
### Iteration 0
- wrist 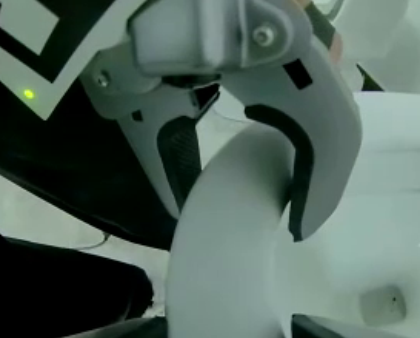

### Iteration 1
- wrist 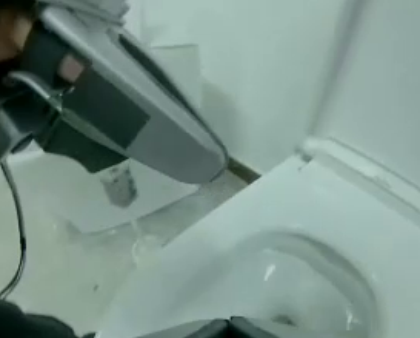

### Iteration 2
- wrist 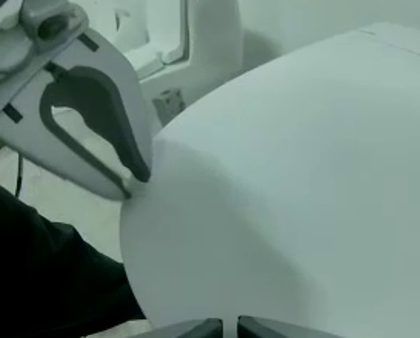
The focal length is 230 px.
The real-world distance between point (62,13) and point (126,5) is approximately 1739 mm.
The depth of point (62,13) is 109 mm.
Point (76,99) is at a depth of 177 mm.
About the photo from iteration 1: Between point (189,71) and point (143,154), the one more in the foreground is point (143,154).
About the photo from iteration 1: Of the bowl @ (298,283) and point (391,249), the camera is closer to point (391,249).
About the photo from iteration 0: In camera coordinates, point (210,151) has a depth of 831 mm.
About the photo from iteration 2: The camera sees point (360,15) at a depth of 541 mm.
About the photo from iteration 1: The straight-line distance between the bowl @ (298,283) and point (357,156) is 273 mm.
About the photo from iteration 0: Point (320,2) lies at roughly 540 mm from the camera.
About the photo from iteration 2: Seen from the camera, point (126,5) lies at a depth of 1426 mm.
